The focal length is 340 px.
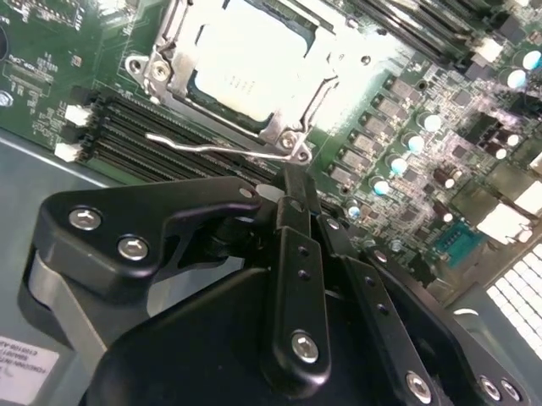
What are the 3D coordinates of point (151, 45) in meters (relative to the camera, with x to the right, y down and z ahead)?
(-0.056, -0.074, 0.157)

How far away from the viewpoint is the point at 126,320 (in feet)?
0.216

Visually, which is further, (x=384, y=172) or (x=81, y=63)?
(x=384, y=172)

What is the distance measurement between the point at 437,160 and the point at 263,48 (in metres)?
0.113

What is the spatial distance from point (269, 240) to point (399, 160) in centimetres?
10.7

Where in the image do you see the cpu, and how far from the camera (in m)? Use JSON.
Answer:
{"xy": [246, 63], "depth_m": 0.154}

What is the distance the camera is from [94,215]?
0.239 ft

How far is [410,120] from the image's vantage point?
0.176m

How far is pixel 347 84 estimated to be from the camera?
0.545ft

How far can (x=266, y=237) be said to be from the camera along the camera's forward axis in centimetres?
10.7

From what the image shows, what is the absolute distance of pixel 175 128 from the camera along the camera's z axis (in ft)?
0.573

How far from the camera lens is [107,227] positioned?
7.2 centimetres

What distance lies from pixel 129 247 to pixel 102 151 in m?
0.129

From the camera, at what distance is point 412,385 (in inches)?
2.56

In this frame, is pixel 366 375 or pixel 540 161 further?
pixel 540 161

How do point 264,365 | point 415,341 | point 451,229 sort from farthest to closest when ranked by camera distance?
1. point 451,229
2. point 415,341
3. point 264,365

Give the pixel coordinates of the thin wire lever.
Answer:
(216,148)

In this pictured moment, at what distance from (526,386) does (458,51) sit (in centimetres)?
15.2

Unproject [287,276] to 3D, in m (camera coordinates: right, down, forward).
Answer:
(0.004, 0.018, 0.080)
